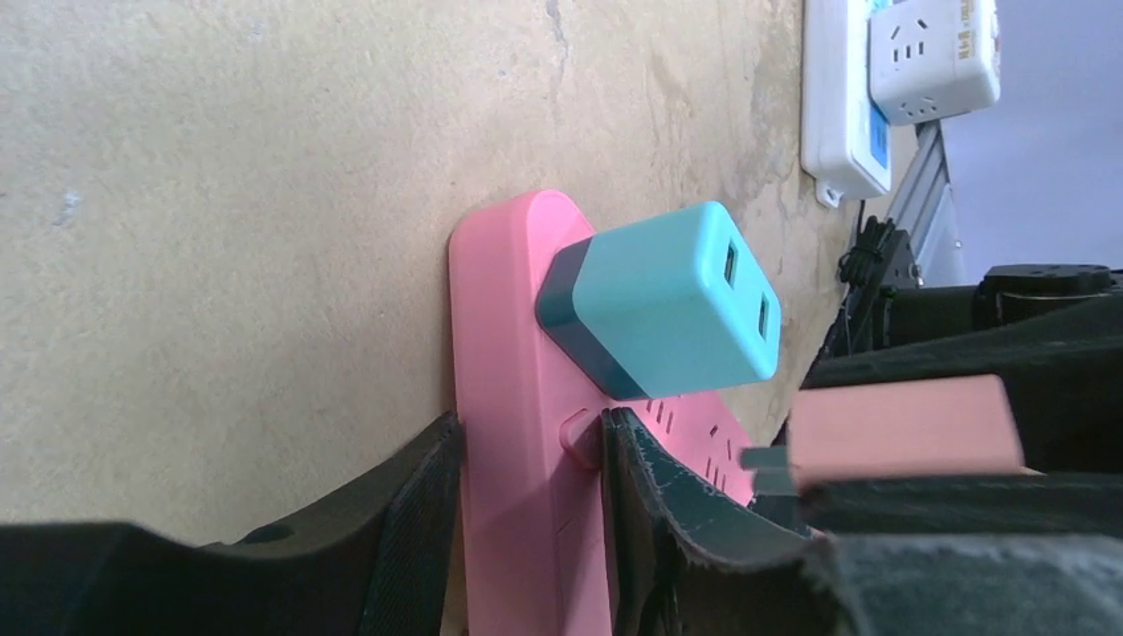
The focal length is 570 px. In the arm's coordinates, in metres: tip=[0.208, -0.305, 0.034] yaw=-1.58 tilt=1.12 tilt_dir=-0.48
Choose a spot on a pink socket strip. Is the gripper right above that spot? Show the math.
Pink socket strip: at (531, 403)
Going straight down, the gripper lands at: (539, 416)
Offset right in the picture ≈ -0.011 m
Offset up in the picture ≈ 0.004 m
Picture right, in the arm's axes = (cos(yaw), sin(yaw)) = (cos(-1.58), sin(-1.58)) = (-0.009, -1.000)
Picture up, in the arm's axes = (-sin(yaw), cos(yaw)) = (1.000, -0.009)
Move = offset right · picture right + offset up · picture up = -0.011 · (-0.009, -1.000) + 0.004 · (1.000, -0.009) = (0.004, 0.011) m
Goal = tip + move = (0.208, -0.305) + (0.004, 0.011) = (0.212, -0.294) m
Length of the move = √(0.004² + 0.011²) = 0.012 m
Lined up (within 0.02 m)? 0.012 < 0.02, so yes
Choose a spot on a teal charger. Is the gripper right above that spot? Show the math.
Teal charger: at (657, 310)
Going straight down, the gripper lands at: (539, 416)
Offset right in the picture ≈ -0.003 m
Offset up in the picture ≈ 0.024 m
Picture right, in the arm's axes = (cos(yaw), sin(yaw)) = (cos(-1.58), sin(-1.58)) = (-0.009, -1.000)
Picture up, in the arm's axes = (-sin(yaw), cos(yaw)) = (1.000, -0.009)
Move = offset right · picture right + offset up · picture up = -0.003 · (-0.009, -1.000) + 0.024 · (1.000, -0.009) = (0.024, 0.003) m
Goal = tip + move = (0.208, -0.305) + (0.024, 0.003) = (0.232, -0.302) m
Length of the move = √(0.024² + 0.003²) = 0.024 m
Lined up (within 0.02 m)? 0.024 ≥ 0.02, so no
